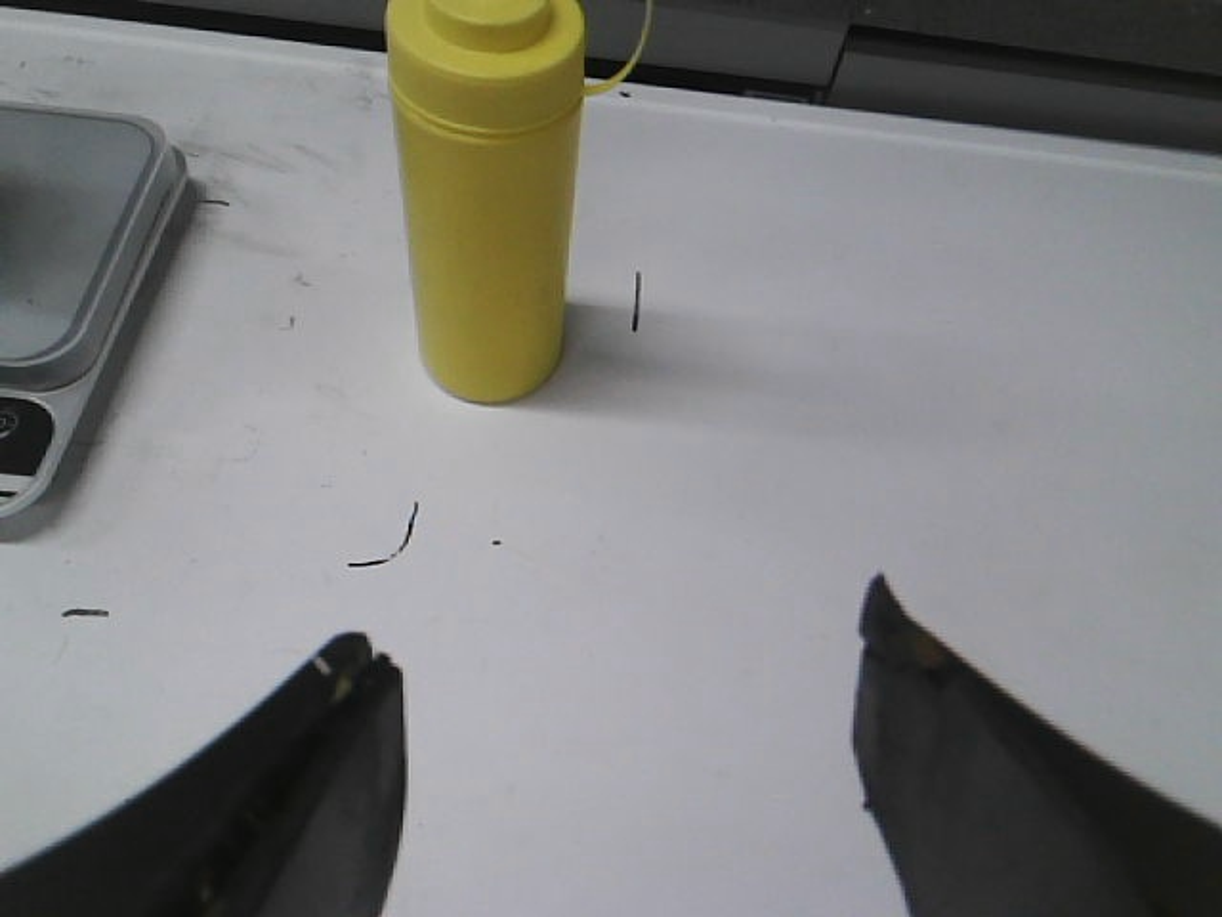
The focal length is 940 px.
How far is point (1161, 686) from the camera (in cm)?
36.4
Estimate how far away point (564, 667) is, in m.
0.34
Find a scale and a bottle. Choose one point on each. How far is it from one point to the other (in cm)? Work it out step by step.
Scale: pixel (90, 182), depth ≈ 40.5 cm
Bottle: pixel (485, 71), depth ≈ 27.3 cm
Gap in the image plane ≈ 18.5 cm
Depth gap = 40.5 − 27.3 = 13.2 cm
Distance = √(gap in the image plane² + depth gap²) = √(18.5² + 13.2²) = 22.7 cm
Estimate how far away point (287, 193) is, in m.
0.46
